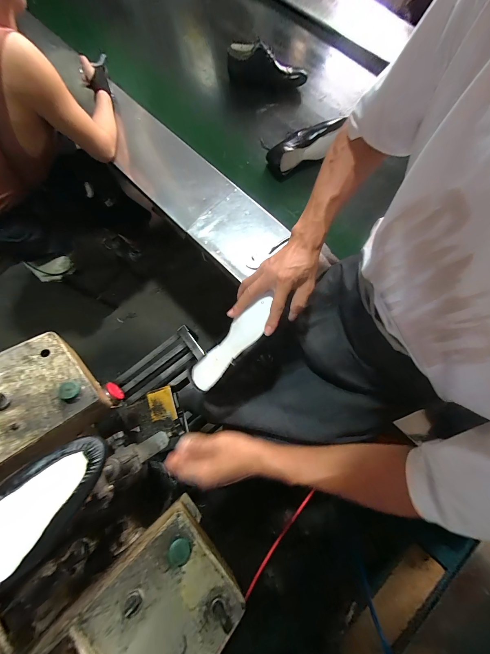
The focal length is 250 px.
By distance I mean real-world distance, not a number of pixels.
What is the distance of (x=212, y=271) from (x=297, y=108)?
79.6 cm

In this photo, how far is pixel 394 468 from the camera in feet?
1.114

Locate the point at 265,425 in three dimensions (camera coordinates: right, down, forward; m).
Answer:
(0.044, 0.206, 0.514)

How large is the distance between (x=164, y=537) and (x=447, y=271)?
67.0cm

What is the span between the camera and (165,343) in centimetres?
113.5

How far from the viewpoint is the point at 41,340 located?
2.016 ft

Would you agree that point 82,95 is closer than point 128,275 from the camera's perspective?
Yes

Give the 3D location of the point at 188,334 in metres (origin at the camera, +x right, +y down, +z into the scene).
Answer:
(-0.261, 0.035, 1.125)

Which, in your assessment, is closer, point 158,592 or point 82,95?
point 158,592

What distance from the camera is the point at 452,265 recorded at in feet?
0.825

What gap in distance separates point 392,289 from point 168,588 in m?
0.674

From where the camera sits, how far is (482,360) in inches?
9.49

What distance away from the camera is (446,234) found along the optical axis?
24.9 cm

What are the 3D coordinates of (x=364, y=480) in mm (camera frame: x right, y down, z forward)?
(164, 210, 337)

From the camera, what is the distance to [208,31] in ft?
3.344

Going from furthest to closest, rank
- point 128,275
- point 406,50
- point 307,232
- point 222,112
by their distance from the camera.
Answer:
point 128,275
point 222,112
point 307,232
point 406,50

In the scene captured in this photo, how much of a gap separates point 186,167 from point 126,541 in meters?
1.330

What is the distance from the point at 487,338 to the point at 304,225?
287 mm

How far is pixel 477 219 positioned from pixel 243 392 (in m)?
0.461

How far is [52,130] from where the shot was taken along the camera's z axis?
67.0cm

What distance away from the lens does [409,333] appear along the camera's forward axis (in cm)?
34.7

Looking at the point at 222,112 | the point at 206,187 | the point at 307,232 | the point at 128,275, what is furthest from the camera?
the point at 128,275
